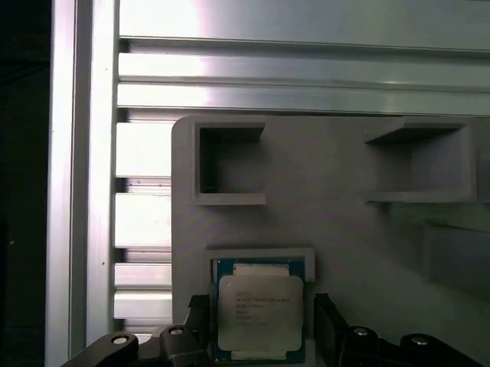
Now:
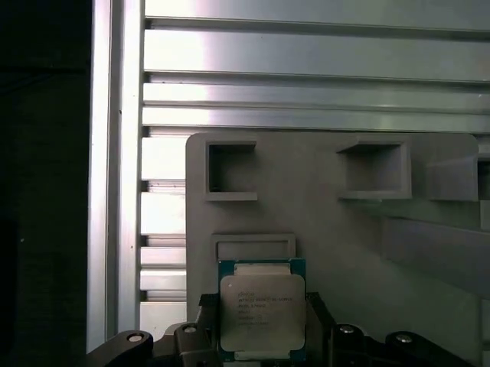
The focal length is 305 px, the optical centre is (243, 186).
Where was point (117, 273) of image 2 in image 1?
[84, 296]
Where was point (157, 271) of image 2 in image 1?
[136, 293]
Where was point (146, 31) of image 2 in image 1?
out of view
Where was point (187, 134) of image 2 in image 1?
[175, 118]
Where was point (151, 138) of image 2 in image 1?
[129, 123]
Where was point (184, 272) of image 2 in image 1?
[169, 296]
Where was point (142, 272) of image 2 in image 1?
[117, 295]
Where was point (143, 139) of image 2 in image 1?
[118, 125]
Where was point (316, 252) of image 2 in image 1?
[340, 270]
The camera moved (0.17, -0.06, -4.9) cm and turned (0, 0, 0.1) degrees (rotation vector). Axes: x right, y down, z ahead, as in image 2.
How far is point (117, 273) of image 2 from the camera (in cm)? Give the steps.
Same point in image 1: (84, 296)
Lens distortion: small
With the camera's turn undone = (84, 296) rotated by (0, 0, -0.1) degrees = (84, 296)
Disparity in x = 84 − 117 = -33 px
Pixels from centre = 84 − 243 = -159 px
Depth = (focal length × move right − pixels from centre × move ahead) / disparity = (305 × 0.17 − (-159) × (-4.9)) / (-33) = (51.85 − 779.1) / (-33) = -727.25 / (-33) = 22.0 cm
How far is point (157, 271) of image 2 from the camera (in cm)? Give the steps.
Same point in image 1: (136, 293)
Lens distortion: small
With the camera's turn undone = (136, 293) rotated by (0, 0, -0.1) degrees = (136, 293)
Disparity in y = 293 − 271 = 22 px
Pixels from centre = 293 − 186 = 107 px
Depth = (focal length × move down − pixels from centre × move ahead) / disparity = (305 × (-0.06) − 107 × (-4.9)) / 22 = (-18.3 − (-524.3)) / 22 = 506 / 22 = 23.0 cm
